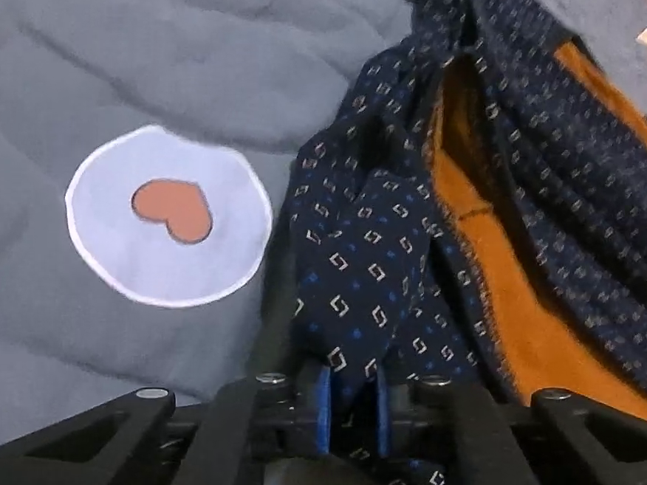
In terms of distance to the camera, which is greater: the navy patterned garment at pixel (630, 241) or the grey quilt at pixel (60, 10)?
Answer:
the navy patterned garment
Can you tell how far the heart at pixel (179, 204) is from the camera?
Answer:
0.174 m
